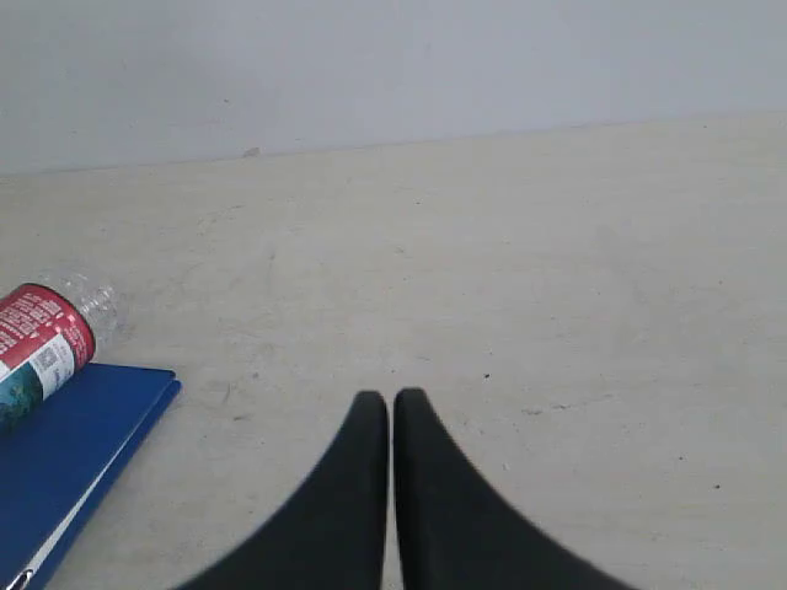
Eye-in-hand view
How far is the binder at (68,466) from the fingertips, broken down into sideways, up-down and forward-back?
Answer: About 17.4 cm to the left, 14.2 cm down and 17.4 cm forward.
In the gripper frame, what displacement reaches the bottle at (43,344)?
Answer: The hand-frame displacement from the fingertips to the bottle at (43,344) is 20.1 cm to the left, 9.2 cm down and 22.0 cm forward.
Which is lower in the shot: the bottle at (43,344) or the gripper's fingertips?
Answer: The gripper's fingertips are lower in the shot.
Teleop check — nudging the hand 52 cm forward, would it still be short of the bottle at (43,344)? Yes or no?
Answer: no
